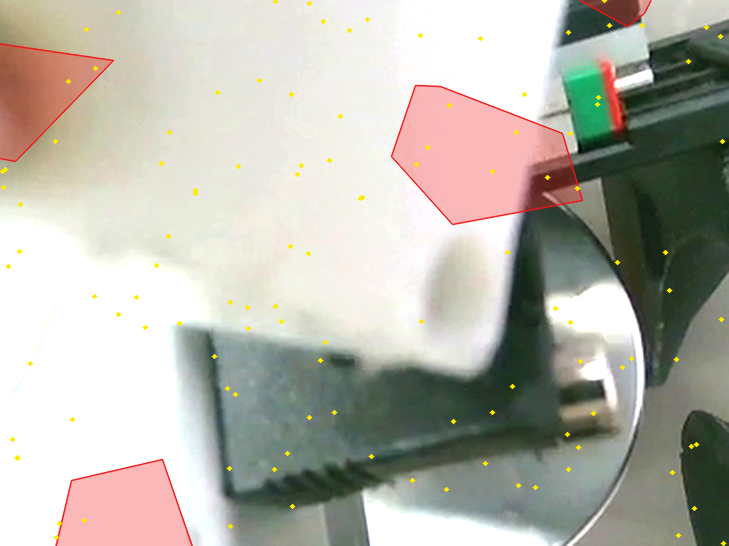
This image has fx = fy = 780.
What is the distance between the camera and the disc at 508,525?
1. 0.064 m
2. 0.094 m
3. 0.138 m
3. 0.138 m
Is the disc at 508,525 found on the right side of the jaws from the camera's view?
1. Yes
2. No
1. Yes
